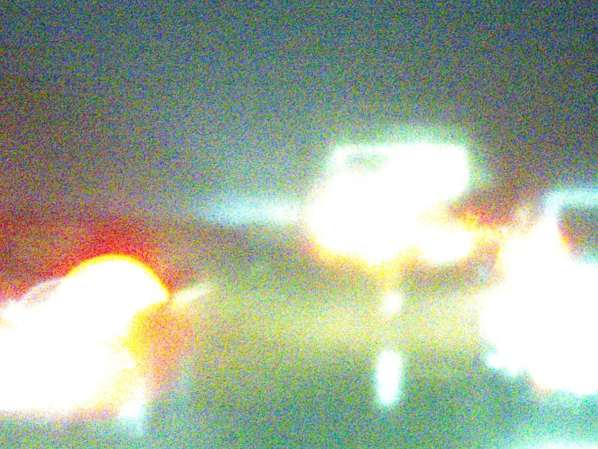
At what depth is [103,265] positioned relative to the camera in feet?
35.7

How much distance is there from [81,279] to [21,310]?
369 mm

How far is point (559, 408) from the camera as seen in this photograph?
13.1 meters

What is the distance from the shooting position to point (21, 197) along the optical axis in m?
10.9

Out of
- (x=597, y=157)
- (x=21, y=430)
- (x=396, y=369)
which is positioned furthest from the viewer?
(x=396, y=369)

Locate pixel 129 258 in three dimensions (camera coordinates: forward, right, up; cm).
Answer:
(1077, -92, -18)

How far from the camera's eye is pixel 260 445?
13.3 m

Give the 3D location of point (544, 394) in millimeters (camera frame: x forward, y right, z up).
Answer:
(13146, 1634, -1128)

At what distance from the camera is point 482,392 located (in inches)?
515

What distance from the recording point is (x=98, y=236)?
1125 cm

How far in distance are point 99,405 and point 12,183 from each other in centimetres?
128

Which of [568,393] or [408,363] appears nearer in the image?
[568,393]

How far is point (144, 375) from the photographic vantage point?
10.8 m

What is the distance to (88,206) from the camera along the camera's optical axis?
35.7 ft

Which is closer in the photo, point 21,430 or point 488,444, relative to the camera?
point 21,430

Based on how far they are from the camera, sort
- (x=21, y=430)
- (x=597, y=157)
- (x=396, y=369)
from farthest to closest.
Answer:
(x=396, y=369) > (x=597, y=157) > (x=21, y=430)

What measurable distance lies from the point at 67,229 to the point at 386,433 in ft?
13.0

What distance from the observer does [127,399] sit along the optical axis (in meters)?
10.9

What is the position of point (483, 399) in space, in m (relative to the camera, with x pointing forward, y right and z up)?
(13.19, 1.24, -1.16)

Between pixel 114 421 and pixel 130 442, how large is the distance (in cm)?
15

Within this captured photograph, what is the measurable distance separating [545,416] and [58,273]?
151 inches

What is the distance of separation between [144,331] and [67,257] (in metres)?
1.21

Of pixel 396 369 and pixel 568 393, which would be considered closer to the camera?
pixel 568 393
